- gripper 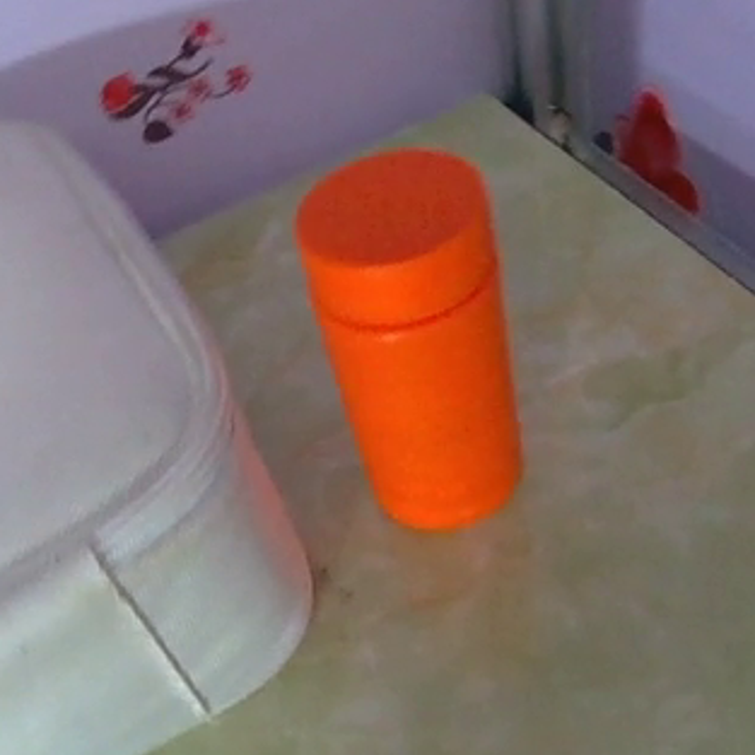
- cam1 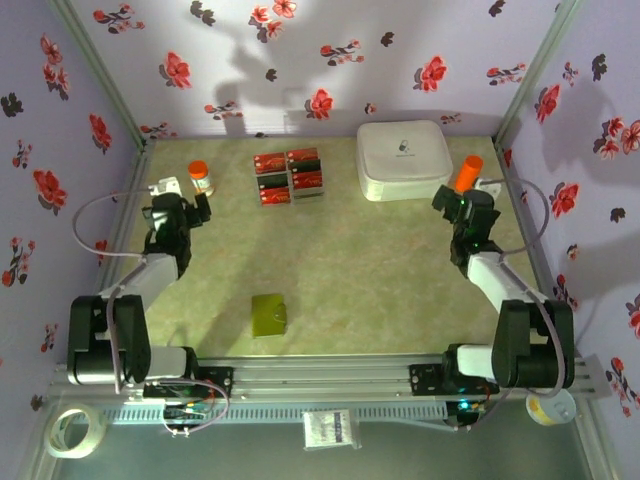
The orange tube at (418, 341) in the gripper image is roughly 5 cm across.
